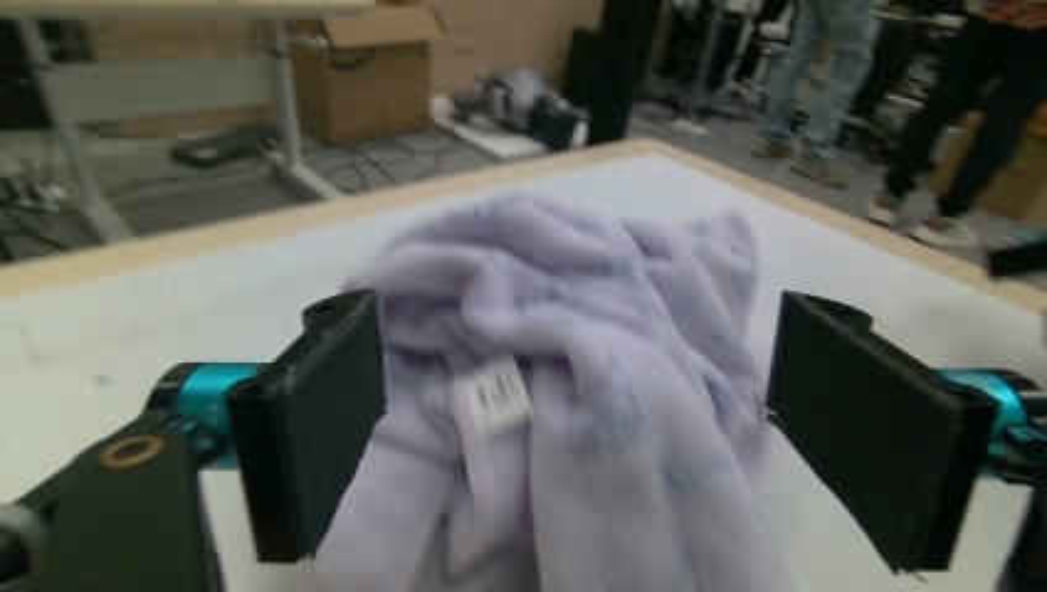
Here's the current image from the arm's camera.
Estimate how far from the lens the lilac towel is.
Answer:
~15 centimeters
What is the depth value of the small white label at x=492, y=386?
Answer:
~17 centimeters
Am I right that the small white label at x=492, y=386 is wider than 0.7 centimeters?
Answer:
Yes
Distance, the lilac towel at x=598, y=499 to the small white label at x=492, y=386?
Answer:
~5 centimeters
